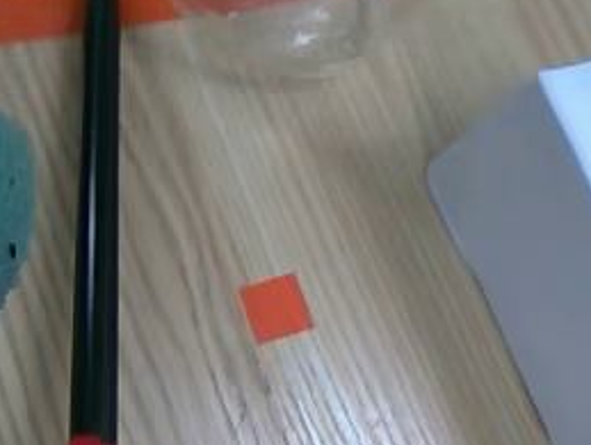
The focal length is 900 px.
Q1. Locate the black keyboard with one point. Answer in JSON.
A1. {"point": null}

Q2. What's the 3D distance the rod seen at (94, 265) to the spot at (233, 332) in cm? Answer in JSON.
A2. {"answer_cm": 4.9}

